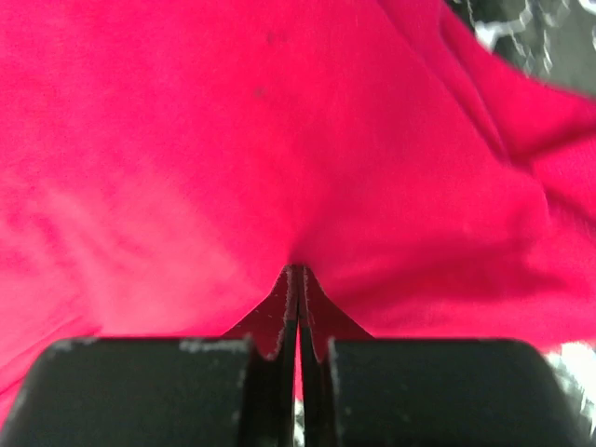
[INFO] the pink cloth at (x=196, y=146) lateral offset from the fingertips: left 4 cm
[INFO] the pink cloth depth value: 14 cm
